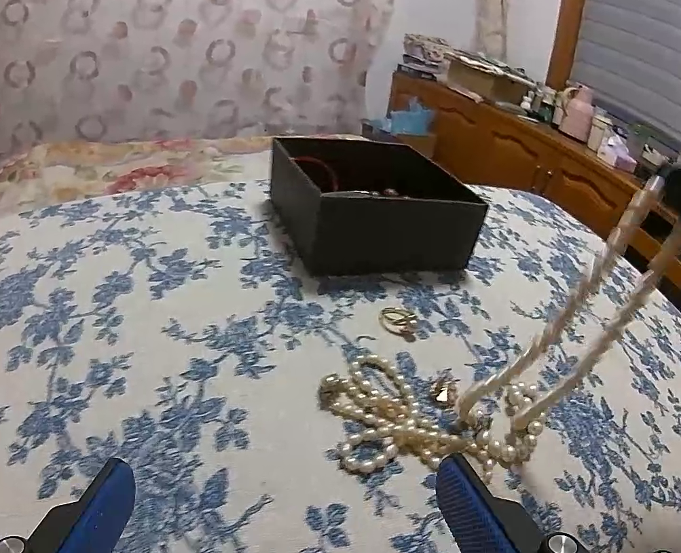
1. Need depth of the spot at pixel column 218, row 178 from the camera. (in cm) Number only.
107.8
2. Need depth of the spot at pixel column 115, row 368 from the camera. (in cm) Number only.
17.8
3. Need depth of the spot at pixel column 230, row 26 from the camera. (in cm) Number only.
170.5
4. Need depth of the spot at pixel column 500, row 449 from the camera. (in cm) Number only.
17.7
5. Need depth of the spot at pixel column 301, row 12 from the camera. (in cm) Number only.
178.6
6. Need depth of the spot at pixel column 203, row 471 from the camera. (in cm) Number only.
14.4
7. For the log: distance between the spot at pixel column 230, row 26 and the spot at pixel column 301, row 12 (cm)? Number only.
35.3
